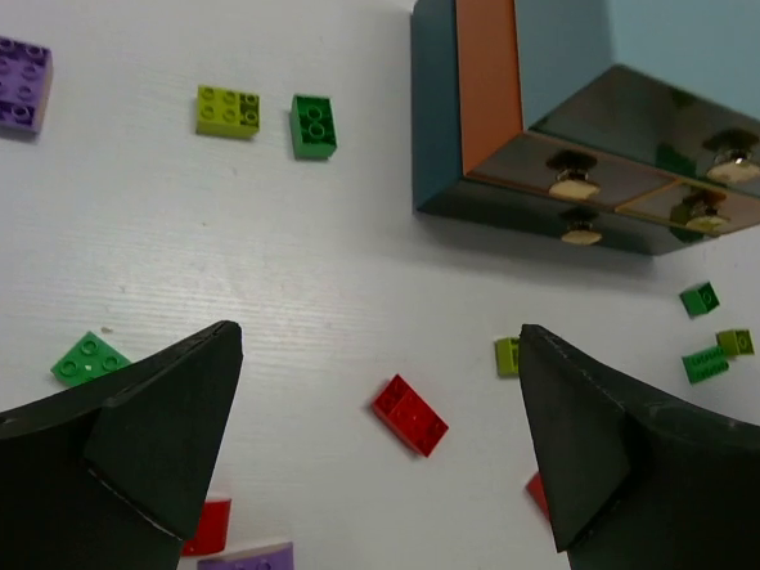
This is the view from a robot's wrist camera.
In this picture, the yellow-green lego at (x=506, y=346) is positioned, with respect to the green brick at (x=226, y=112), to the right.
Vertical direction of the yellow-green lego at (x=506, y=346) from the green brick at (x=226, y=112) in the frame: down
